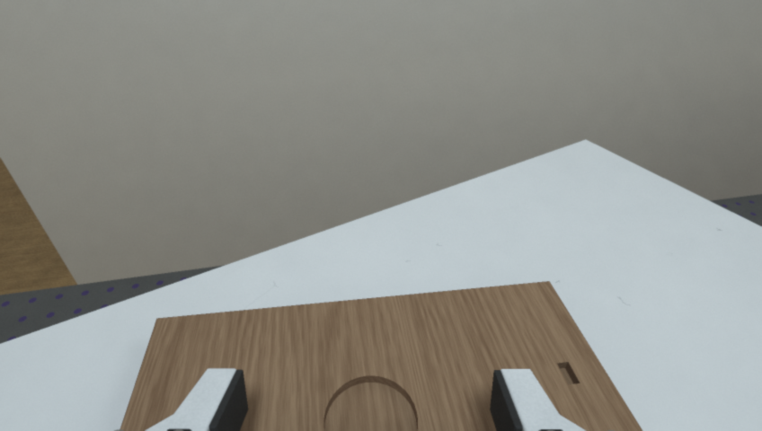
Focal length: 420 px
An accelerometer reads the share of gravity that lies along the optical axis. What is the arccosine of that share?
52 deg
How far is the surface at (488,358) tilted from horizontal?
0 deg
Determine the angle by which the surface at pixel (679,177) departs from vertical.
0 deg
